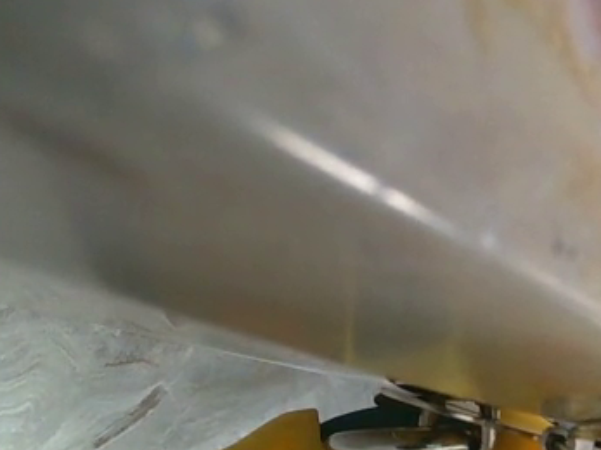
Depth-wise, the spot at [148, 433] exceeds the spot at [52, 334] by 3.3 centimeters.
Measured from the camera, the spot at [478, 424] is 8.5 centimeters away.
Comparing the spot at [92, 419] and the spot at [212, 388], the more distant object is the spot at [212, 388].
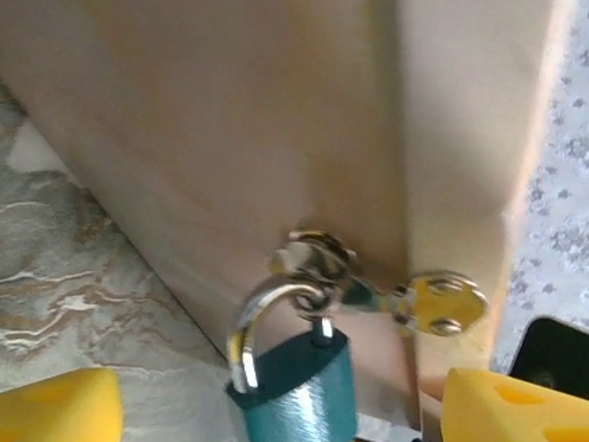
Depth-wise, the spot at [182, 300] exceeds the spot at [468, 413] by 6.8 centimeters.
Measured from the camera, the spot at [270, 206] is 8.4 centimeters away.
